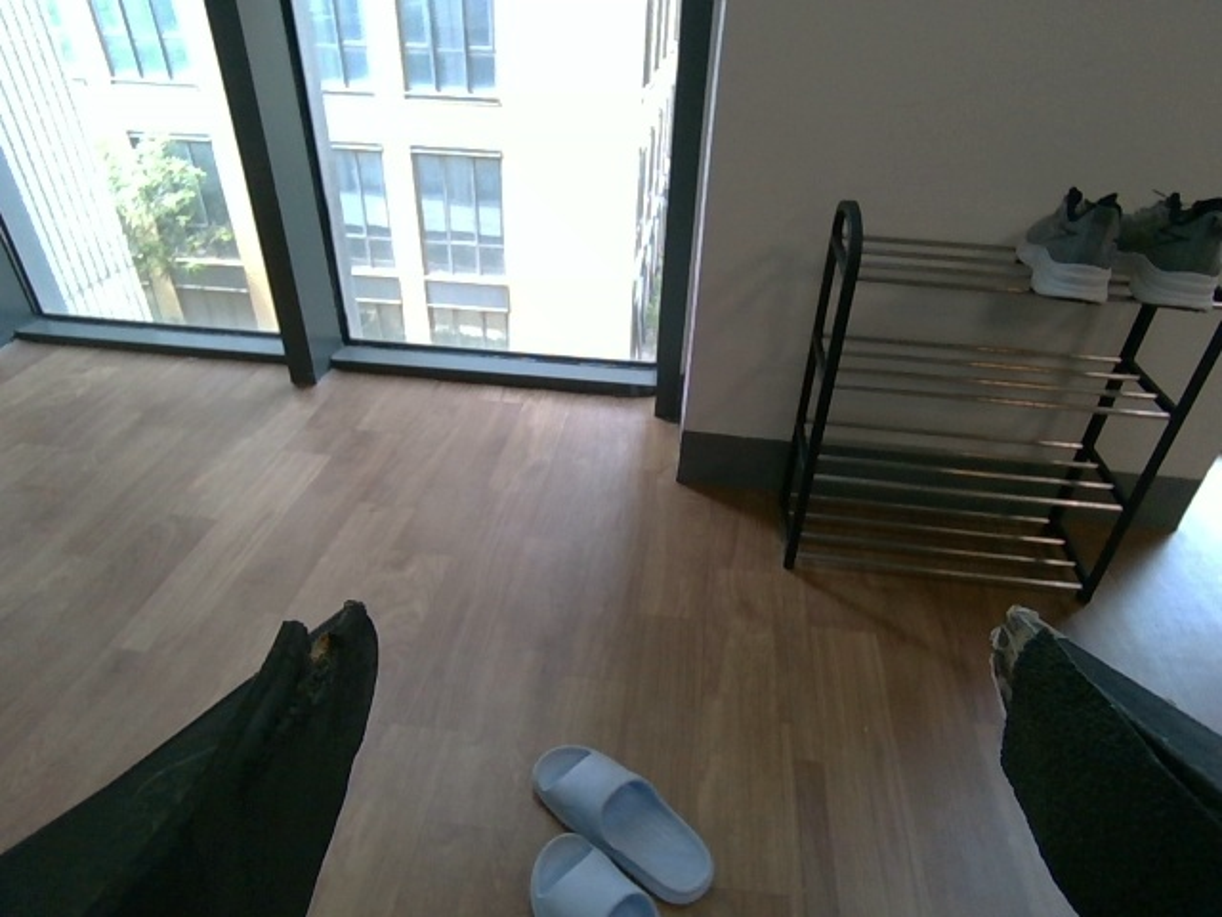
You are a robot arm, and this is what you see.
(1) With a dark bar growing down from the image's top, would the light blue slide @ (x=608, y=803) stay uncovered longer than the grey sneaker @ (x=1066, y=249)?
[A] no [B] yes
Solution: [B]
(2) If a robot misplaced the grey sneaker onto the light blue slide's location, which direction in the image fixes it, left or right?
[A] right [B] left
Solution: [A]
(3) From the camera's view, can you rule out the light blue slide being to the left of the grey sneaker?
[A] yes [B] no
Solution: [B]
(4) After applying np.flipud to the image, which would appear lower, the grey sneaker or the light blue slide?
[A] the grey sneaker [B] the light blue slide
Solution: [A]
